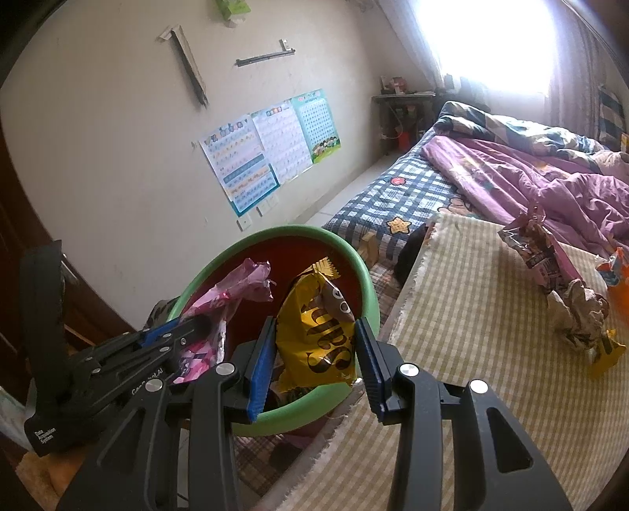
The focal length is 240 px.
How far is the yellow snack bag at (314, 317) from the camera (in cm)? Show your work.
Actual span ≈ 6.3 cm
Edge pixels: (313, 264), (316, 385)
Span in pixels = √((316 - 313)² + (385 - 264)²) = 121 px
Distance from the camera = focal length × actual span / span in pixels = 240 × 6.3 / 121 = 12.5 cm
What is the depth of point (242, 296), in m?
0.191
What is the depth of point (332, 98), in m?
1.730
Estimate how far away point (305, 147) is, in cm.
171.2
